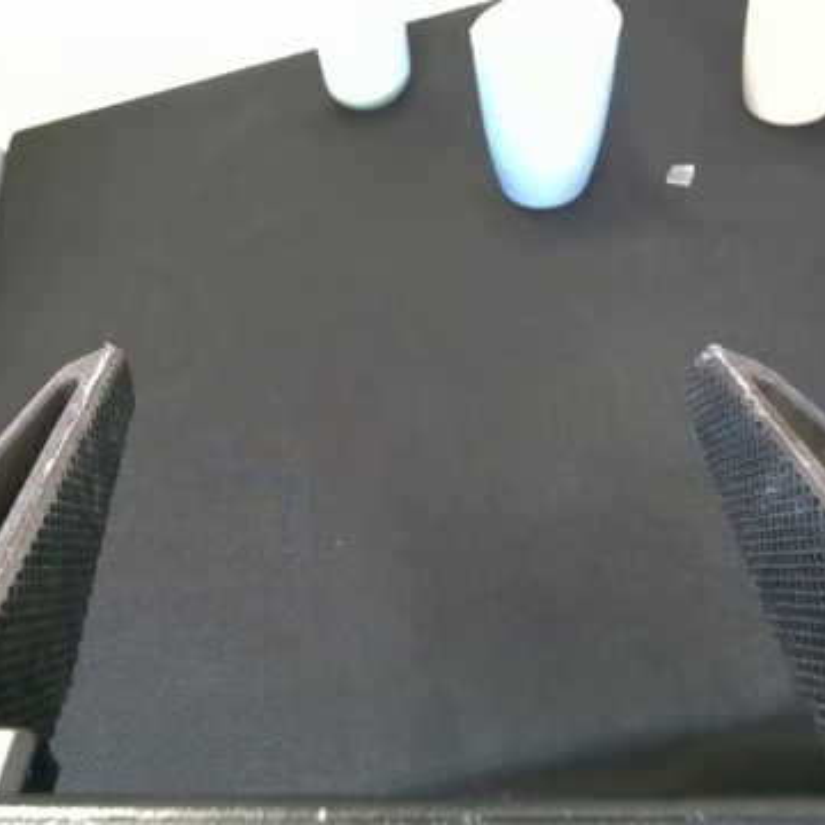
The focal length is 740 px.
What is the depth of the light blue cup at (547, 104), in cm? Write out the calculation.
Physical size ≈ 7.0 cm
Opposite edges: (480, 104), (608, 104)
Size in pixels = 608 − 480 = 128 px
Distance = focal length × physical size / size in pixels = 740 × 7.0 / 128 = 40.5 cm
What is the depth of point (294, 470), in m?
0.374
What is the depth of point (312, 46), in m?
0.668
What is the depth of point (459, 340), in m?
0.406
